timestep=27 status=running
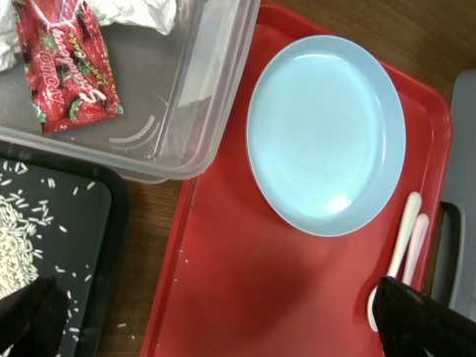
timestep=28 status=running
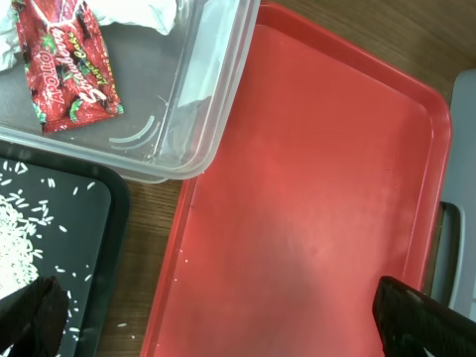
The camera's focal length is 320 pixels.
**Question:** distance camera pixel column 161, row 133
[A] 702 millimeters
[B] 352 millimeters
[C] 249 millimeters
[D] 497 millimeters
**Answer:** [C]

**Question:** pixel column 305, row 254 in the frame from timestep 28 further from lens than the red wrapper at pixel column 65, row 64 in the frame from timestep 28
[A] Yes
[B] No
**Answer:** [A]

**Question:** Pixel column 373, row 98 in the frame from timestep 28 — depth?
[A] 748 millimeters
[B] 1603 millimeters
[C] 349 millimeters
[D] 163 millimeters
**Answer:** [C]

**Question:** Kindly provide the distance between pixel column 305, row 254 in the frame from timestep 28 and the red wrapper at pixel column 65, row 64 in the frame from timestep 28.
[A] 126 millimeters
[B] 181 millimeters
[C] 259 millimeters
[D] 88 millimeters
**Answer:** [C]

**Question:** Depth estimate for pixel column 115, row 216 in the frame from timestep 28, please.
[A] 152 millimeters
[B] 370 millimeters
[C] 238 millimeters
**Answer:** [C]

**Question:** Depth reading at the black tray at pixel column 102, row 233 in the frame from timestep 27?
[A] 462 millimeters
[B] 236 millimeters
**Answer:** [B]

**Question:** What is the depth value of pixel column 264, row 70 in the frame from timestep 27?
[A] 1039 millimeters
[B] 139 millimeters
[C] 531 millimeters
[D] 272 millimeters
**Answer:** [D]

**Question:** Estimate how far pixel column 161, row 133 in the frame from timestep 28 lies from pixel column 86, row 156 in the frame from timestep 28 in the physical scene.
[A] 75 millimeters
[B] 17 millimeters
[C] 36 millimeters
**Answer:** [A]

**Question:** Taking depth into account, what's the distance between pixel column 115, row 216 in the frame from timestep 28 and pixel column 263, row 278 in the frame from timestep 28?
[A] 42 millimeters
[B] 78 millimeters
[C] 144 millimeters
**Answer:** [C]

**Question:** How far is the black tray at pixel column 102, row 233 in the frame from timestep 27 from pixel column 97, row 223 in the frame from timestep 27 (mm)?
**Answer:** 8 millimeters

